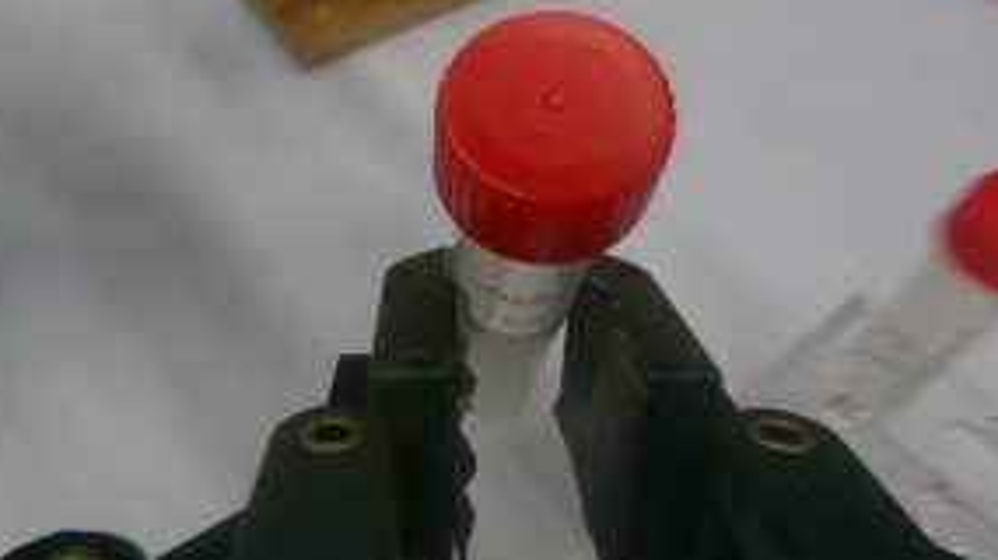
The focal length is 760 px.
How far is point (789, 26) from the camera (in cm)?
35.6
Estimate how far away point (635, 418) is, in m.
0.07
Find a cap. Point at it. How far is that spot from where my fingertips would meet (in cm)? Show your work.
Where the fingertips would meet: at (496, 320), depth ≈ 11.2 cm
Cap: at (555, 113), depth ≈ 5.7 cm
Ahead = object depth - fingertip depth = 5.7 - 11.2 = -5.5 cm
Right of the fingertips ≈ 0.0 cm
Down from the fingertips ≈ -1.9 cm
Total distance = sqrt(ahead^2 + right^2 + down^2) = sqrt((-5.5)^2 + 0.0^2 + (-1.9)^2) = 5.8 cm
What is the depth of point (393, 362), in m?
0.07
